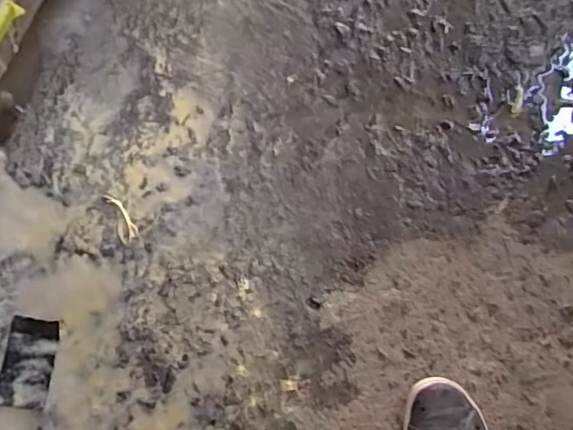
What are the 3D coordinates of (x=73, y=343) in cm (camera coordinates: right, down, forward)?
(-28.2, 17.0, 74.0)

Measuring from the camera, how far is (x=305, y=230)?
77.3 cm

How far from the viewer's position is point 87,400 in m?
0.725

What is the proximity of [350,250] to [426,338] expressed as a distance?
15.5cm

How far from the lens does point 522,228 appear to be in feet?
2.551

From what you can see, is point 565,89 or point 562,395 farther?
point 565,89

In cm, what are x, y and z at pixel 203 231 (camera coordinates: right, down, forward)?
(-11.5, 2.3, 76.9)

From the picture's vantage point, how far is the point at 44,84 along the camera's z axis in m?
0.814

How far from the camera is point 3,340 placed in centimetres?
74.0

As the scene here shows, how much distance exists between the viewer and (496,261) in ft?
2.527

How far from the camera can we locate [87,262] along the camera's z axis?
2.493ft

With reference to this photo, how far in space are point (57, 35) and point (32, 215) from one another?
0.273 metres

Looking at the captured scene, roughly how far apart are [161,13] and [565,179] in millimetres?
643

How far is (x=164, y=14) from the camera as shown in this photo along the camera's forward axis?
0.835m

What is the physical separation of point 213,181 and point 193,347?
227 millimetres

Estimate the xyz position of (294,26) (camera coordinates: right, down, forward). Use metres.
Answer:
(0.013, -0.280, 0.828)

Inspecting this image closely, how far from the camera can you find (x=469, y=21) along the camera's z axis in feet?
2.788

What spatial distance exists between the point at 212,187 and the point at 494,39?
0.473 m

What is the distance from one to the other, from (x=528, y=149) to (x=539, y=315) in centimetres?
23.8
